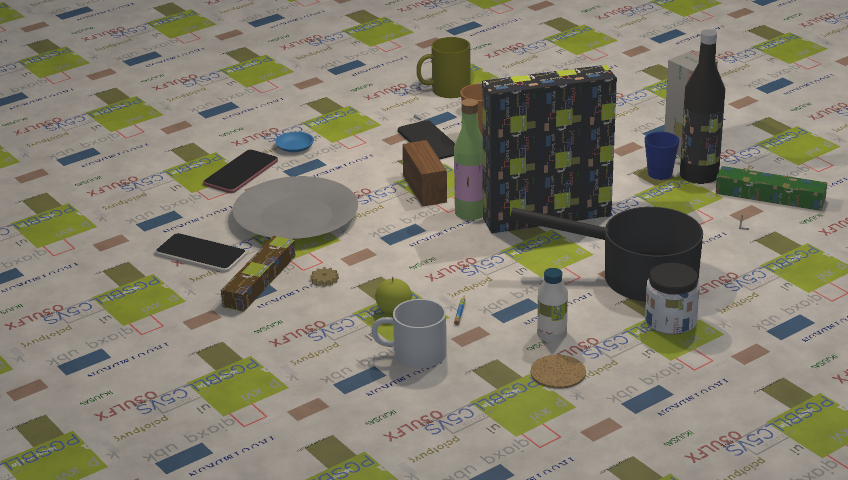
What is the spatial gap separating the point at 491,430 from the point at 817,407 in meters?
0.52

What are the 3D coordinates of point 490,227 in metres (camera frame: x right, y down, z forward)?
(0.123, -0.023, 3.243)

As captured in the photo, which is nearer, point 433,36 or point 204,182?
point 204,182

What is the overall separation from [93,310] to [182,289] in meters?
0.16

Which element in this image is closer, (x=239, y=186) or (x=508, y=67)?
(x=239, y=186)

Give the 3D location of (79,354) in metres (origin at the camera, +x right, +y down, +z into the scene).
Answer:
(-0.576, 0.192, 2.936)

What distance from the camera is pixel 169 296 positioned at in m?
3.08

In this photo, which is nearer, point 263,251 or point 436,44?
point 263,251

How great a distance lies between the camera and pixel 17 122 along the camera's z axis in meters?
3.67

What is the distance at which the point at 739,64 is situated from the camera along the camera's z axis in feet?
12.60

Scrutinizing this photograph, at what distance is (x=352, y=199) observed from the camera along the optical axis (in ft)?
10.90

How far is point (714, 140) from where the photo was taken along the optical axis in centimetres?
334.6

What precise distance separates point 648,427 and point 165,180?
118.9 cm

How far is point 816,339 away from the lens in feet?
9.61

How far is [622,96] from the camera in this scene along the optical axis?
3.72 metres

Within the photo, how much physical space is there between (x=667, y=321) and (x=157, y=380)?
85.0 centimetres

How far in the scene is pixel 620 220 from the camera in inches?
122.76
